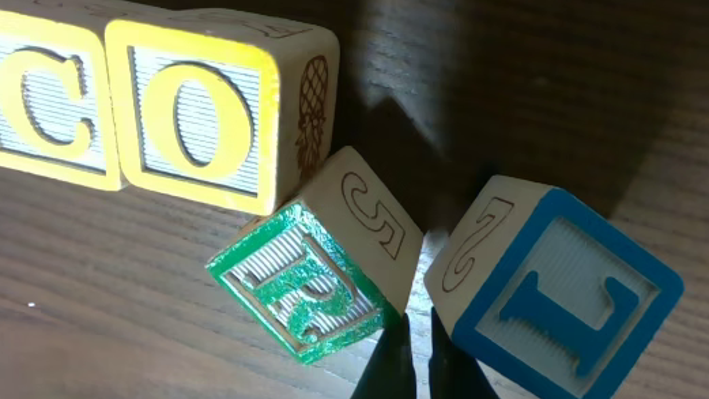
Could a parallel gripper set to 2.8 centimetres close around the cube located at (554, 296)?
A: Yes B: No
B
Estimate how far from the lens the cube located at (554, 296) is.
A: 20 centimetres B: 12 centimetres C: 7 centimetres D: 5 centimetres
C
